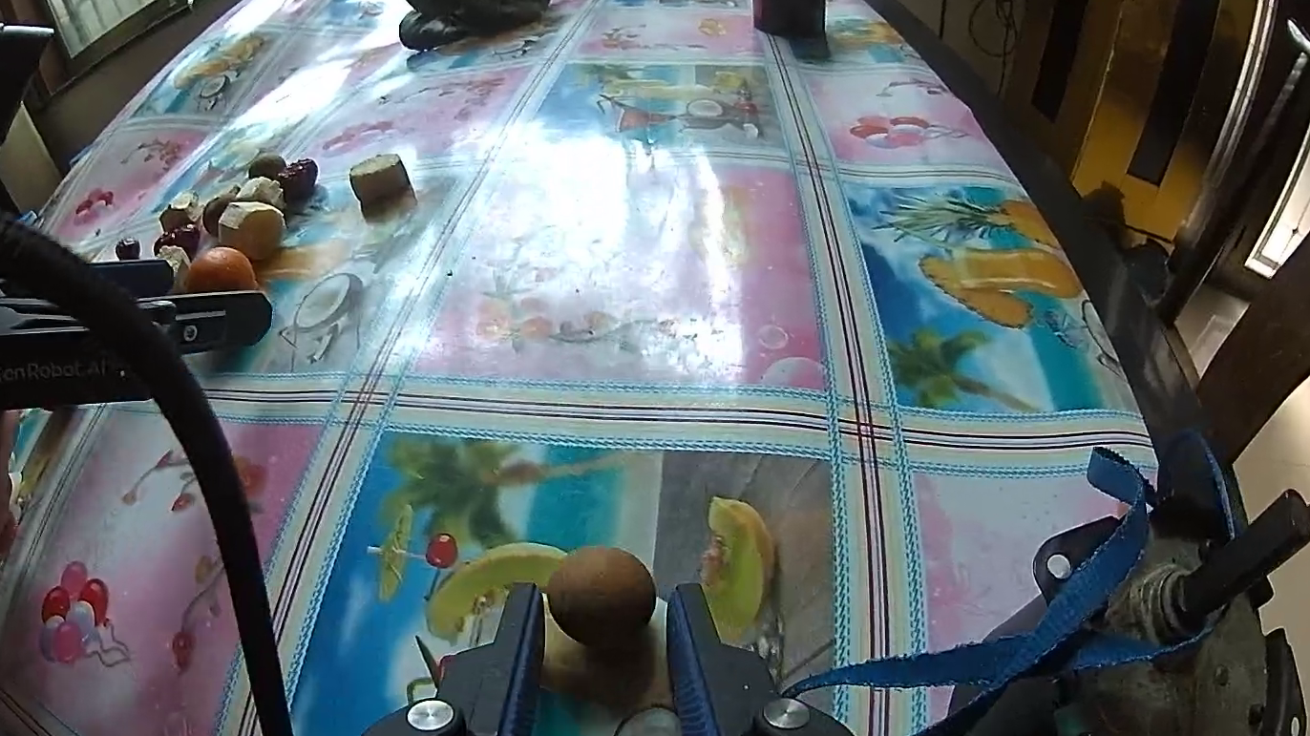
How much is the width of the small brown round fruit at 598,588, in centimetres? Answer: 2.2 cm
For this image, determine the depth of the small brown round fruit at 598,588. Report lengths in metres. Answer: 0.116 m
